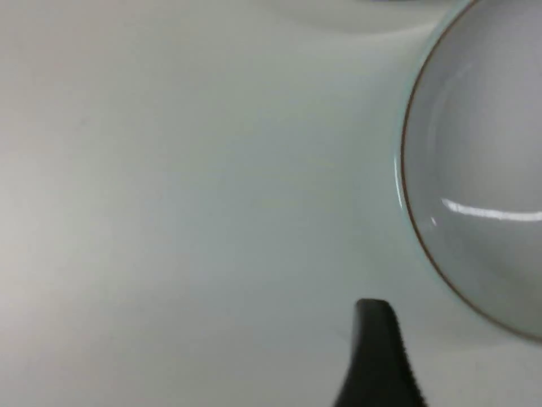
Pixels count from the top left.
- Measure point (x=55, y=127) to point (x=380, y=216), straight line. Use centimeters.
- roughly 13.8 centimeters
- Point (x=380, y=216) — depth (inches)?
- roughly 8.3 inches
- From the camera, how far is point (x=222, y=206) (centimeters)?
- roughly 21.1 centimeters
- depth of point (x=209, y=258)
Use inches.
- roughly 8.4 inches
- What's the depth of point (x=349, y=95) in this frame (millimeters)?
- roughly 208 millimeters
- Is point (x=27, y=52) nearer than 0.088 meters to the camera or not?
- no
